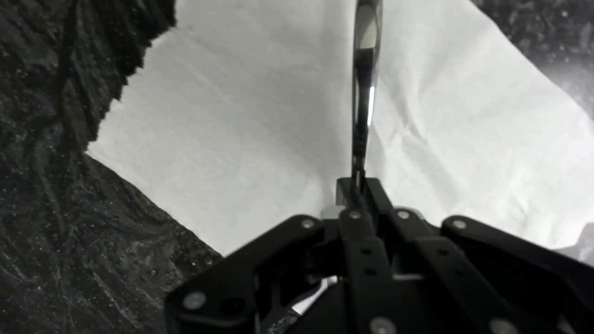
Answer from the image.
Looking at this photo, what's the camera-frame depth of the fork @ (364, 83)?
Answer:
roughly 0.151 meters
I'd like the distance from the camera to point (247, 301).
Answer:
roughly 0.086 meters
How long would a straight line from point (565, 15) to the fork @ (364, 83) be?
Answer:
roughly 0.099 meters
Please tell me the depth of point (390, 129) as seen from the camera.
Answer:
roughly 0.181 meters
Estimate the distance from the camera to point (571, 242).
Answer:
roughly 0.188 meters
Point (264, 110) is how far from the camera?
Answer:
roughly 0.186 meters
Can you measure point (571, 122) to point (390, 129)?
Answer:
roughly 0.088 meters
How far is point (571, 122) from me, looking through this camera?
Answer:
roughly 0.170 meters
